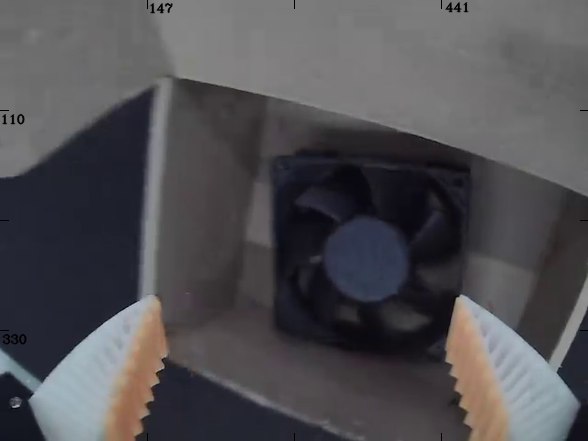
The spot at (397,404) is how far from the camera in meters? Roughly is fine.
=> It's 0.23 meters away.
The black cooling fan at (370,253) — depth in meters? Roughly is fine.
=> 0.24 meters, roughly.
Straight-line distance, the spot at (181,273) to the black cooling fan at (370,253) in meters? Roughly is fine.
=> Just about 0.09 meters.
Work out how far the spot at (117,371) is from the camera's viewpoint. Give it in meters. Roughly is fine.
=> It's 0.10 meters away.
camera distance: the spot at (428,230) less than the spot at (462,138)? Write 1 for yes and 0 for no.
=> 0
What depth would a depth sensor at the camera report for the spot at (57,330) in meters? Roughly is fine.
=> About 0.39 meters from the camera.
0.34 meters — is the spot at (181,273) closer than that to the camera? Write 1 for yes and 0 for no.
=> 1
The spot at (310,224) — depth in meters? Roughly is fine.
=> Roughly 0.25 meters.
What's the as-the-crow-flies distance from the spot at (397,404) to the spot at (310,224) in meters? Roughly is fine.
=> They're about 0.10 meters apart.
